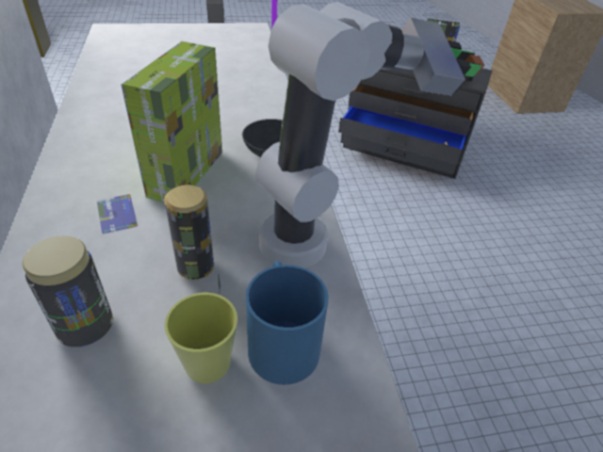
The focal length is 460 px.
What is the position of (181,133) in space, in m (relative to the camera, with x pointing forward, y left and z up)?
(0.713, 0.186, 0.143)

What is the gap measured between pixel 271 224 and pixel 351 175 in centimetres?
171.3

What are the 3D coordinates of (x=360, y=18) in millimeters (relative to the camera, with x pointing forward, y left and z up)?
(607, -77, 273)

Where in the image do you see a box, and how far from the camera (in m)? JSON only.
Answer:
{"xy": [175, 118], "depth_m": 0.685}

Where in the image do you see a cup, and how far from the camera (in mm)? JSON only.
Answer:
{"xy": [201, 331], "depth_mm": 560}

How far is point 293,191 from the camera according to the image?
0.580m

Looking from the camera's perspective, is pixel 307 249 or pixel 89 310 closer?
pixel 89 310

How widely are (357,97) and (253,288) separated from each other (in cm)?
188.2

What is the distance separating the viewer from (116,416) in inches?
19.89

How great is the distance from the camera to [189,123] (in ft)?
2.403

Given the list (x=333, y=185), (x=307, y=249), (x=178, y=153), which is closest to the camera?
(x=333, y=185)

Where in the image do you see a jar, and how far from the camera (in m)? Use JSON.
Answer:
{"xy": [68, 290], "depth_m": 0.494}

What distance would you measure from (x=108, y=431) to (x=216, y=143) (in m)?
0.518

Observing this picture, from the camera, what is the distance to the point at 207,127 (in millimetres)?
799

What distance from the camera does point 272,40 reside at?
0.518 meters

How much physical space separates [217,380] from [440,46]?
56.9 cm

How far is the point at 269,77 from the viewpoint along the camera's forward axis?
1.142 metres

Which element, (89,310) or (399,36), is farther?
(399,36)

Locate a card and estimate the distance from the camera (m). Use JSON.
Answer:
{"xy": [116, 214], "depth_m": 0.744}

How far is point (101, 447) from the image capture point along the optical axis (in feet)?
1.576

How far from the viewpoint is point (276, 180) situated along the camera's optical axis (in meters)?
0.599
